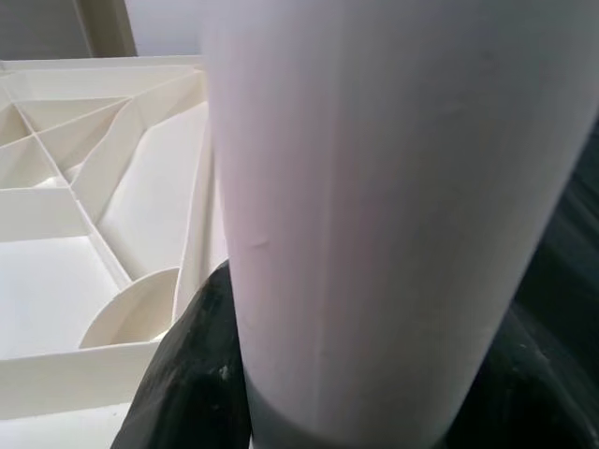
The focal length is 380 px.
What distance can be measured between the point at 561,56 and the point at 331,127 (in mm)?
24

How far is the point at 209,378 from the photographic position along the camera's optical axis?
57 mm

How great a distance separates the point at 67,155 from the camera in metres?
0.248

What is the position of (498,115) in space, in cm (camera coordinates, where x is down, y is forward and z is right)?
(-1.1, 4.1, 2.2)

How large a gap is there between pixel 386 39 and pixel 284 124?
1.5cm

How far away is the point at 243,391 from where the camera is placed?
0.062 metres

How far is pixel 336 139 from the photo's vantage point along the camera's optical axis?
1.75 inches

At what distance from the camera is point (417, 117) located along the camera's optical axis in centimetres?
4.2

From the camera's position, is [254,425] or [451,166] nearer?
[451,166]

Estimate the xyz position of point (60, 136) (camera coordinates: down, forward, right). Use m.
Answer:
(-0.056, 0.252, -0.159)

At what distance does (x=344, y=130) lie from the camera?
0.143ft

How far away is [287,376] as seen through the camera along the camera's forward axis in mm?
55

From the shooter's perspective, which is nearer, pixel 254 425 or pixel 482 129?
pixel 482 129

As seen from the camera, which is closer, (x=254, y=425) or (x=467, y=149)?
(x=467, y=149)

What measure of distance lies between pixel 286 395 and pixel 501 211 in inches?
1.55

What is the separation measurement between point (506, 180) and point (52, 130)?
0.286 metres

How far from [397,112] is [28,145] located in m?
0.268

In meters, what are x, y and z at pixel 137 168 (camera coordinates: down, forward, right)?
(-0.032, 0.237, -0.102)

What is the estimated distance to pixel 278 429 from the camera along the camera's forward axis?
0.061 meters

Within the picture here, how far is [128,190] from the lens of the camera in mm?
217

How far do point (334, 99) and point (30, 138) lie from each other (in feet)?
0.847
